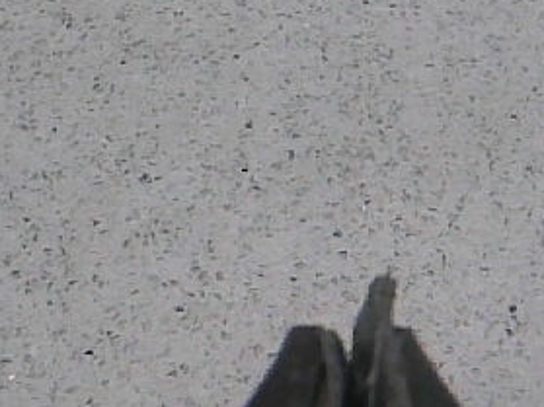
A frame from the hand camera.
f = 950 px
Q: the depth at the point at <348, 47>?
A: Roughly 359 mm.
Q: Is distance camera to the point at <383, 110> smaller than 200 mm? (Y/N)
A: N.
Q: Relative to the camera, is the point at <180, 304> nearer than the point at <383, 355>? (Y/N)
A: N.
Q: Give me the direct distance from the point at <515, 320> to the point at <14, 94>.
A: Roughly 193 mm.
Q: How far is the point at <383, 355> to the point at <383, 110>?
A: Roughly 236 mm.
Q: If you measured from the camera, would the point at <186, 57> or the point at <515, 320> be closer?
A: The point at <515, 320>.
Q: is the point at <14, 94> closer than 700 mm to the camera
(Y/N)
A: Y.
Q: Could you tell me how far apart the point at <348, 47> and the point at <180, 304> really are?
A: Roughly 122 mm.
